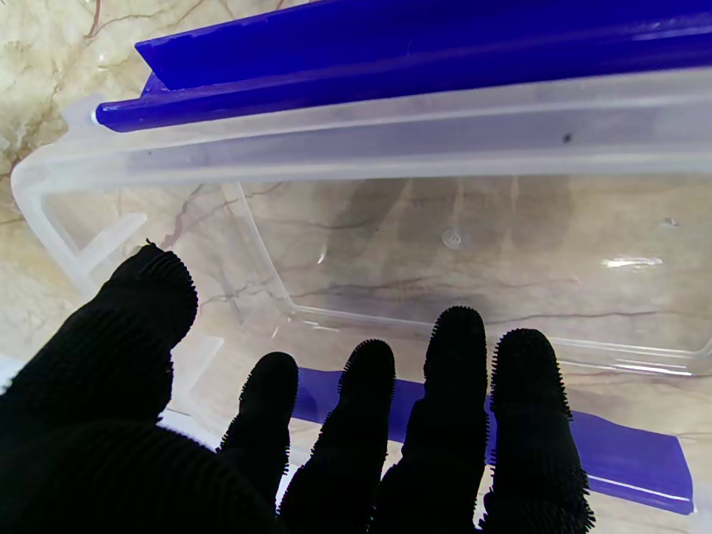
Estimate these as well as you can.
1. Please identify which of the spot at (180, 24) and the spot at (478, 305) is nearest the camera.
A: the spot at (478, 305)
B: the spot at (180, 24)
B
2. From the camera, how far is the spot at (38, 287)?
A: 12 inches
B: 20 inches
A
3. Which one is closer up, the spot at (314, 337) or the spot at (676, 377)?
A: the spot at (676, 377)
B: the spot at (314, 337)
A
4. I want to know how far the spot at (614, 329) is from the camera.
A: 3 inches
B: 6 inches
B
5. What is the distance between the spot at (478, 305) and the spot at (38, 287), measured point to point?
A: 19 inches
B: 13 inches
B
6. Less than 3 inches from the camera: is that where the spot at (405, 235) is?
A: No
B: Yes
A
